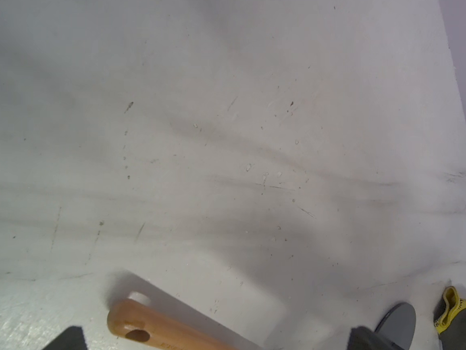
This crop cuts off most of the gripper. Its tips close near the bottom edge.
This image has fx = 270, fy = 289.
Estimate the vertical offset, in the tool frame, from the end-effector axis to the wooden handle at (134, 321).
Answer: 6.2 cm down
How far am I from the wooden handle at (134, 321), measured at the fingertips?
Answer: 10.1 cm
